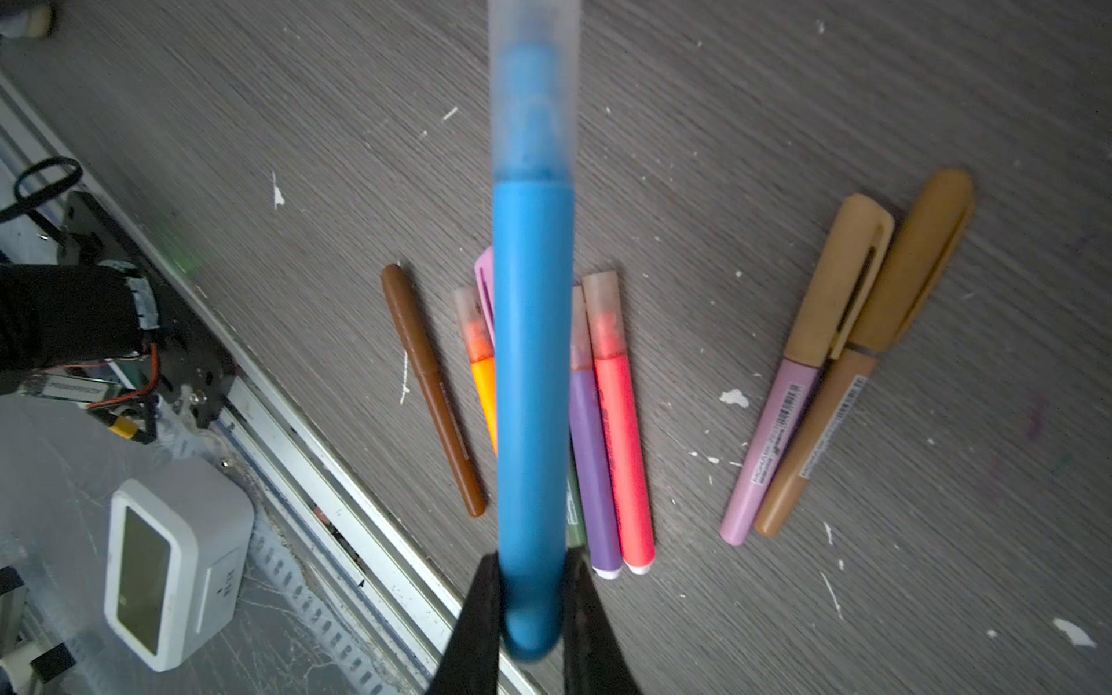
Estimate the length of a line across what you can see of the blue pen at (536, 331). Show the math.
Physical size ≈ 1.4 cm
Opposite edges: (495, 331), (570, 331)
Size in the image = 570 - 495 = 75 px
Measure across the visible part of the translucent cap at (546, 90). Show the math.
Physical size ≈ 1.4 cm
Opposite edges: (490, 90), (577, 90)
Size in the image = 577 - 490 = 87 px
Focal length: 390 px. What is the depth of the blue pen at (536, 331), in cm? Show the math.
Distance from the camera = focal length * physical size / size in the image = 390 * 1.4 / 75 = 7.3 cm
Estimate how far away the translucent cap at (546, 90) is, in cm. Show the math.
Distance from the camera = focal length * physical size / size in the image = 390 * 1.4 / 87 = 6.3 cm
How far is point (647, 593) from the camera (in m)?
0.197
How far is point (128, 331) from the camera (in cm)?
27.6
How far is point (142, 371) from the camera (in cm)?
29.6
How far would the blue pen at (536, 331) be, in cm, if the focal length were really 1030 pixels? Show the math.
Distance from the camera = focal length * physical size / size in the image = 1030 * 1.4 / 75 = 19.2 cm
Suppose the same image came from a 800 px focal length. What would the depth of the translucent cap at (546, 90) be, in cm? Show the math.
Distance from the camera = focal length * physical size / size in the image = 800 * 1.4 / 87 = 12.9 cm
